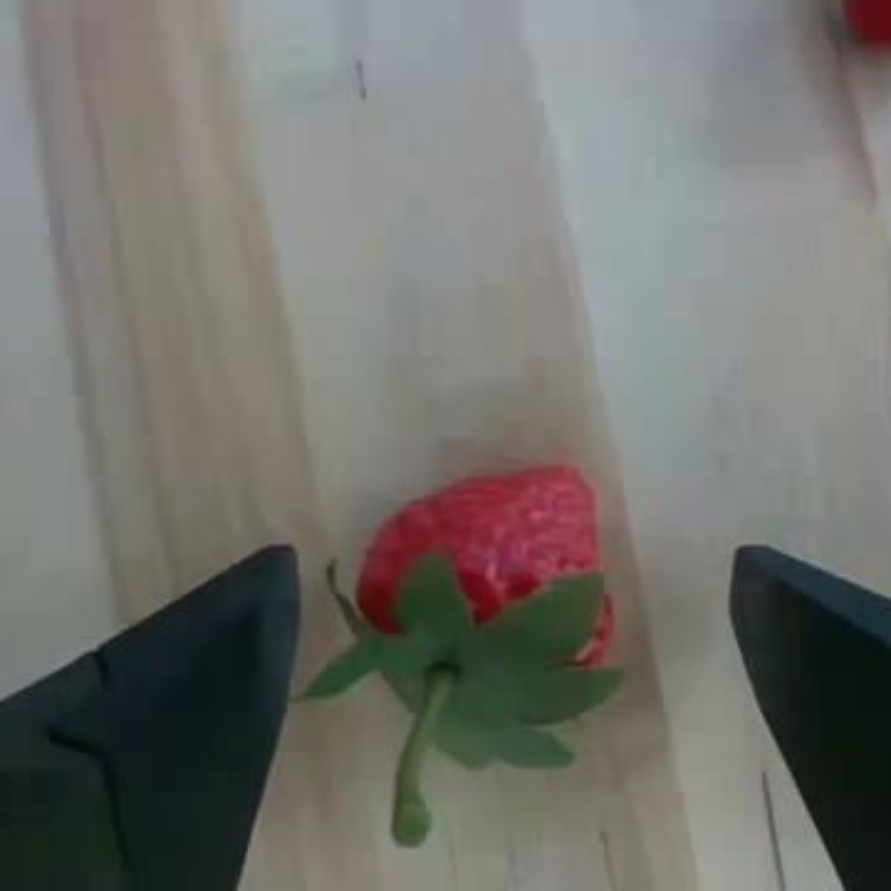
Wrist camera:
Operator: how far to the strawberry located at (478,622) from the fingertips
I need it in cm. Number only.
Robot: 1.5
